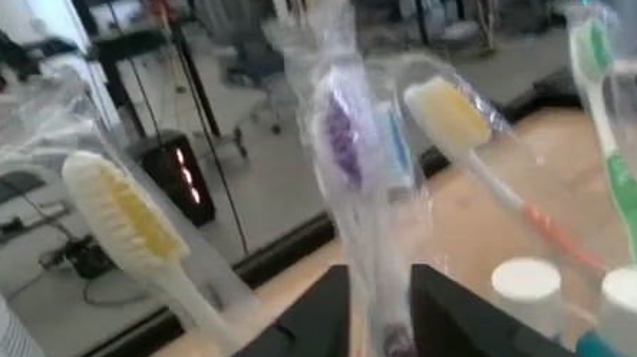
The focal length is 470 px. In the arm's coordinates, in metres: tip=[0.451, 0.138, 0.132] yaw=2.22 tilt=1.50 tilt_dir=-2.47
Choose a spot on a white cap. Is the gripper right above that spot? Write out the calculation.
White cap: at (525, 275)
Going straight down, the gripper lands at: (376, 280)
Error right in the picture ≈ 0.049 m
Error up in the picture ≈ 0.041 m
Picture right, in the arm's axes = (cos(yaw), sin(yaw)) = (cos(2.22), sin(2.22)) = (-0.605, 0.797)
Picture up, in the arm's axes = (-sin(yaw), cos(yaw)) = (-0.797, -0.605)
Move = error right × picture right + error up × picture up = 0.049 × (-0.605, 0.797) + 0.041 × (-0.797, -0.605) = (-0.062, 0.014) m
New position = tip + move = (0.451, 0.138) + (-0.062, 0.014) = (0.389, 0.152) m
Length of the move = √((-0.062)² + 0.014²) = 0.064 m
Lined up (within 0.02 m)? 0.064 ≥ 0.02, so no
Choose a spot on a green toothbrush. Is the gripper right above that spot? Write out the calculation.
Green toothbrush: at (590, 50)
Going straight down, the gripper lands at: (376, 280)
Error right in the picture ≈ 0.111 m
Error up in the picture ≈ 0.126 m
Picture right, in the arm's axes = (cos(yaw), sin(yaw)) = (cos(2.22), sin(2.22)) = (-0.605, 0.797)
Picture up, in the arm's axes = (-sin(yaw), cos(yaw)) = (-0.797, -0.605)
Move = error right × picture right + error up × picture up = 0.111 × (-0.605, 0.797) + 0.126 × (-0.797, -0.605) = (-0.168, 0.012) m
New position = tip + move = (0.451, 0.138) + (-0.168, 0.012) = (0.283, 0.150) m
Length of the move = √((-0.168)² + 0.012²) = 0.168 m
Lined up (within 0.02 m)? 0.168 ≥ 0.02, so no
